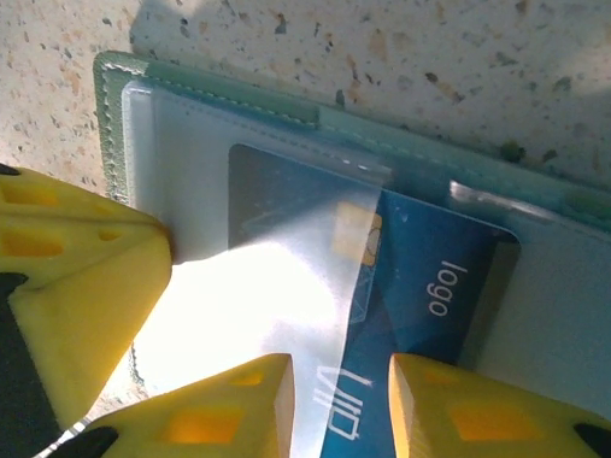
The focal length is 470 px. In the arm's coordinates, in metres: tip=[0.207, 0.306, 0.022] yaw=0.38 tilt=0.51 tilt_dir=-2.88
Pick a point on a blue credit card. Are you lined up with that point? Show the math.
Blue credit card: pixel (426, 260)
Where the gripper would land: (358, 357)
Offset right in the picture ≈ 0.014 m
Offset up in the picture ≈ 0.026 m
Picture right, in the arm's axes = (cos(yaw), sin(yaw)) = (cos(0.38), sin(0.38)) = (0.929, 0.371)
Picture up, in the arm's axes = (-sin(yaw), cos(yaw)) = (-0.371, 0.929)
Move = offset right × picture right + offset up × picture up = 0.014 × (0.929, 0.371) + 0.026 × (-0.371, 0.929) = (0.003, 0.029) m
New position = tip + move = (0.207, 0.306) + (0.003, 0.029) = (0.210, 0.335) m
Length of the move = √(0.003² + 0.029²) = 0.029 m
Lined up (within 0.02 m)? 0.029 ≥ 0.02, so no
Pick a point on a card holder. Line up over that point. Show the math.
Card holder: pixel (603, 324)
Where the gripper would land: (358, 357)
Offset right in the picture ≈ 0.042 m
Offset up in the picture ≈ 0.021 m
Picture right, in the arm's axes = (cos(yaw), sin(yaw)) = (cos(0.38), sin(0.38)) = (0.929, 0.371)
Picture up, in the arm's axes = (-sin(yaw), cos(yaw)) = (-0.371, 0.929)
Move = offset right × picture right + offset up × picture up = 0.042 × (0.929, 0.371) + 0.021 × (-0.371, 0.929) = (0.031, 0.035) m
New position = tip + move = (0.207, 0.306) + (0.031, 0.035) = (0.238, 0.341) m
Length of the move = √(0.031² + 0.035²) = 0.047 m
Already lined up (within 0.02 m)? 0.047 ≥ 0.02, so no
